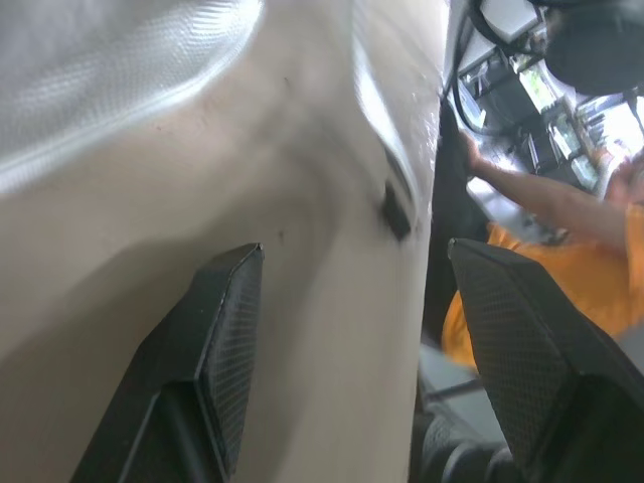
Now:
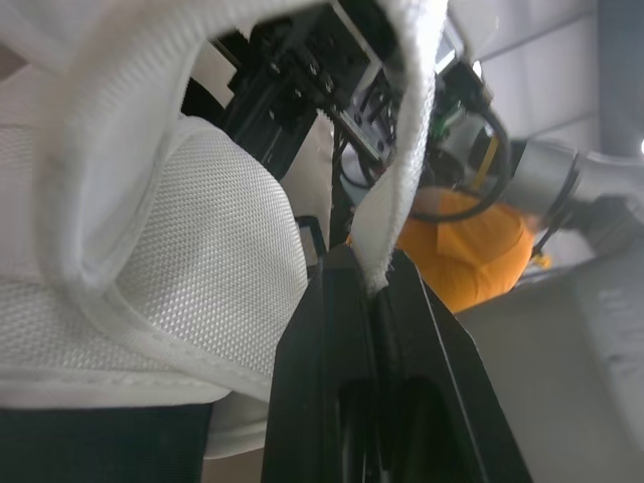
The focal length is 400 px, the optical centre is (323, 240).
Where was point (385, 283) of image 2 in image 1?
moved
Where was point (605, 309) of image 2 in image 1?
out of view
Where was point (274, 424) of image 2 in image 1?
on the gripper
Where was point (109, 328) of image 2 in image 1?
out of view
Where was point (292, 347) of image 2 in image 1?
on the gripper
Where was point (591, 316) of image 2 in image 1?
out of view
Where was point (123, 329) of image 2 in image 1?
out of view
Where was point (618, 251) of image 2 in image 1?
out of view
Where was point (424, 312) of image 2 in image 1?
on the gripper
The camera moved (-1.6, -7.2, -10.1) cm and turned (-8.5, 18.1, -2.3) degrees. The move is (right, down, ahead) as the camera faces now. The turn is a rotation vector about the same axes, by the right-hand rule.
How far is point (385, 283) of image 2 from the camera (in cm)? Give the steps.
Match in image 1: it moved, so can't triangulate
Depth: about 7.1 cm
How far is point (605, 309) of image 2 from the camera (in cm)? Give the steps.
Match in image 1: out of view, so can't triangulate
Depth: about 27.4 cm
